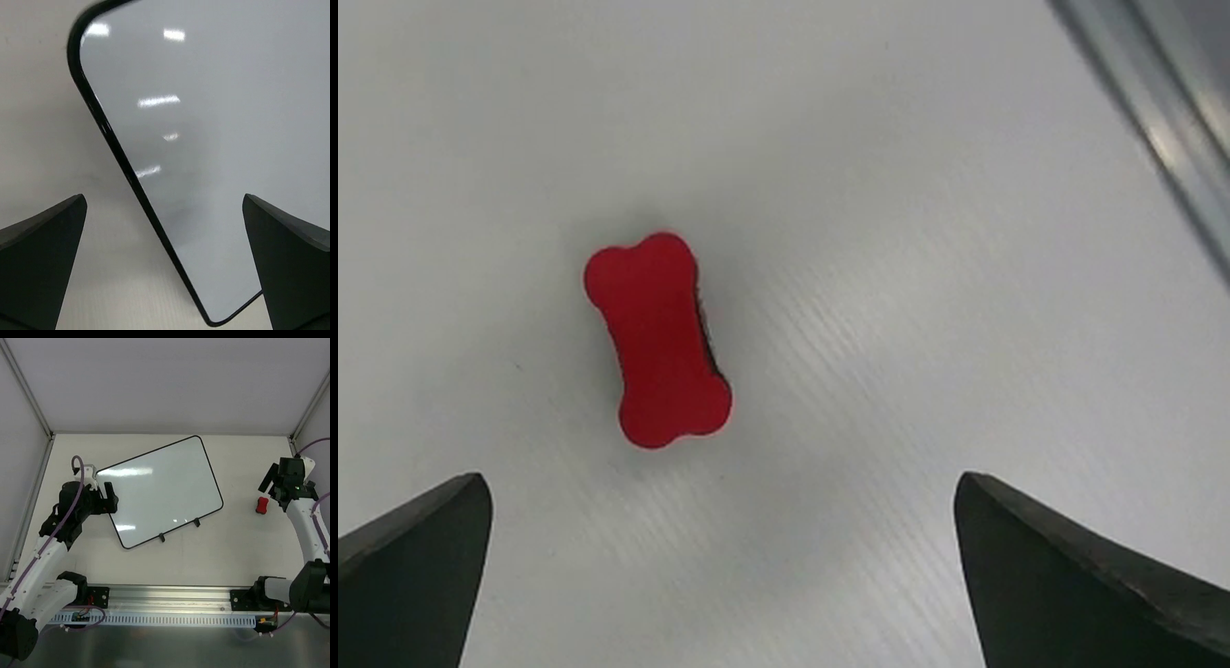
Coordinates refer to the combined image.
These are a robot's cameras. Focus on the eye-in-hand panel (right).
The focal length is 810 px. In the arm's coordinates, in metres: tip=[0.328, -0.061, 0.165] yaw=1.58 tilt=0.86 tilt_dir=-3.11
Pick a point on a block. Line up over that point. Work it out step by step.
Block: at (657, 340)
Spot straight below the gripper: (735, 436)
Gap right in the picture ≈ -0.028 m
Gap up in the picture ≈ 0.036 m
Picture right, in the arm's axes = (cos(yaw), sin(yaw)) = (cos(1.58), sin(1.58)) = (-0.009, 1.000)
Picture up, in the arm's axes = (-sin(yaw), cos(yaw)) = (-1.000, -0.009)
Move = gap right · picture right + gap up · picture up = -0.028 · (-0.009, 1.000) + 0.036 · (-1.000, -0.009) = (-0.036, -0.028) m
Target = tip + move = (0.328, -0.061) + (-0.036, -0.028) = (0.292, -0.089) m
Length of the move = √((-0.036)² + (-0.028)²) = 0.046 m
Already lined up (within 0.02 m)? 0.046 ≥ 0.02, so no
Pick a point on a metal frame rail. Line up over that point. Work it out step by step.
Metal frame rail: at (1223, 163)
Spot straight below the gripper: (735, 436)
Gap right in the picture ≈ 0.184 m
Gap up in the picture ≈ 0.104 m
Picture right, in the arm's axes = (cos(yaw), sin(yaw)) = (cos(1.58), sin(1.58)) = (-0.009, 1.000)
Picture up, in the arm's axes = (-sin(yaw), cos(yaw)) = (-1.000, -0.009)
Move = gap right · picture right + gap up · picture up = 0.184 · (-0.009, 1.000) + 0.104 · (-1.000, -0.009) = (-0.106, 0.183) m
Target = tip + move = (0.328, -0.061) + (-0.106, 0.183) = (0.222, 0.122) m
Length of the move = √((-0.106)² + 0.183²) = 0.211 m
Already lined up (within 0.02 m)? 0.211 ≥ 0.02, so no
